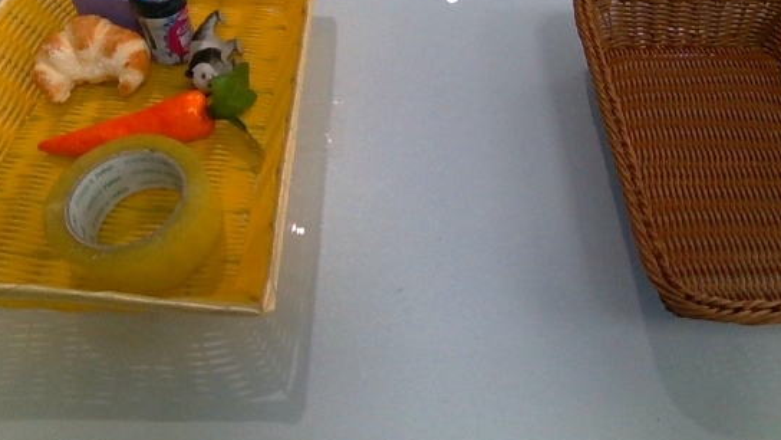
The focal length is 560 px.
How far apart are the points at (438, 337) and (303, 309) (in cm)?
10.4
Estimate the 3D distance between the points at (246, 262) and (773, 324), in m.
0.35
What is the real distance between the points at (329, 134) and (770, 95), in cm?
42.2
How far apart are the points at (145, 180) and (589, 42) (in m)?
0.40
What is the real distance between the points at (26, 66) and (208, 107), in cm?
19.4
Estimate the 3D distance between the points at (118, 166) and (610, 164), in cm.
37.5
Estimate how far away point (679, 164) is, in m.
1.19
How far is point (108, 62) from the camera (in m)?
0.53
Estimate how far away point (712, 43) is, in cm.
57.9
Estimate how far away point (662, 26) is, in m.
0.58
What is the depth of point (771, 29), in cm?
58.3
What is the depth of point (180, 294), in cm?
40.6
